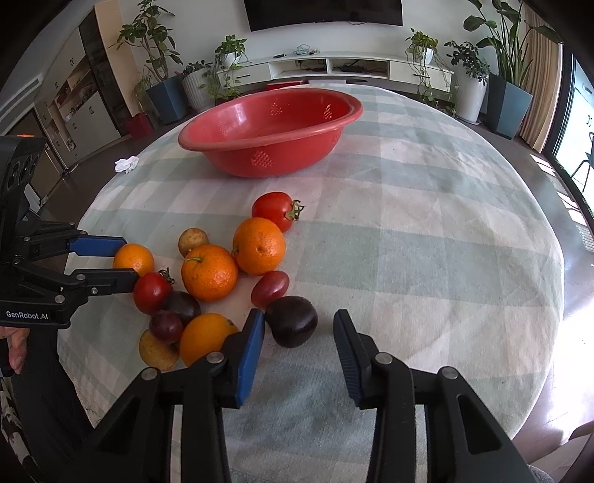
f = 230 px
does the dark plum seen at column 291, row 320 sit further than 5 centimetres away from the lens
Yes.
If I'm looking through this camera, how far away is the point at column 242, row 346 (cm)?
8.8 centimetres.
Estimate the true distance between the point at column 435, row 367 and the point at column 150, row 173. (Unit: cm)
39.9 centimetres.
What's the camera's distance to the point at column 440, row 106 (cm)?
125.1 centimetres.
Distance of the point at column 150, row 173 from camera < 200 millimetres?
No.
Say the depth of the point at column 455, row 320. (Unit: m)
0.117 metres.
